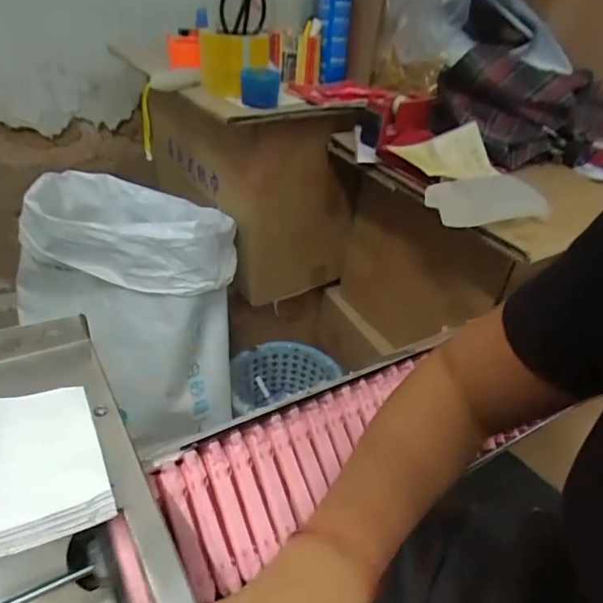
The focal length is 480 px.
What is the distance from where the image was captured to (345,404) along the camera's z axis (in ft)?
1.449

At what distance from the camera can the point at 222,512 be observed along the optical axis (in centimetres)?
37.3

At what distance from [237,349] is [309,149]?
0.541 m

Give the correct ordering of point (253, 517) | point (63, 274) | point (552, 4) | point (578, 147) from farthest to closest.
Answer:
point (552, 4) > point (578, 147) > point (63, 274) > point (253, 517)

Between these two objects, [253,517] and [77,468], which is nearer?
[77,468]

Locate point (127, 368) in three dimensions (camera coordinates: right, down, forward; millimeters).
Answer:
(-295, 115, 817)

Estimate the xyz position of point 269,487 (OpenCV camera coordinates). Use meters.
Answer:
(-0.027, 0.155, 0.392)

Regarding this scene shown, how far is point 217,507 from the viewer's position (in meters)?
0.373

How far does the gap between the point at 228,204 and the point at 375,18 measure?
1.492 ft

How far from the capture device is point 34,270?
856mm

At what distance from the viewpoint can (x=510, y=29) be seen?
43.93 inches

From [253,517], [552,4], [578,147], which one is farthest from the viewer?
[552,4]

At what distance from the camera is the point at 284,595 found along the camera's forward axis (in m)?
0.219

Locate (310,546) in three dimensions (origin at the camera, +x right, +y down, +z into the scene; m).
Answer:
(0.004, 0.127, 0.243)

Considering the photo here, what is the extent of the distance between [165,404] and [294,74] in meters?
0.661

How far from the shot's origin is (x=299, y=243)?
3.412ft

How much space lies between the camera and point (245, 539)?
372 mm

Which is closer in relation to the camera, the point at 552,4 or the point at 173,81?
the point at 173,81

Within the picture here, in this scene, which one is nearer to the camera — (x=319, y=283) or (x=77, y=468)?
(x=77, y=468)

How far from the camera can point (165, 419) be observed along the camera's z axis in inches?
34.83

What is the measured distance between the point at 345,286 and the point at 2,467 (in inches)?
36.19

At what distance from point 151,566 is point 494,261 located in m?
0.645

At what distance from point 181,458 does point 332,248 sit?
29.84 inches
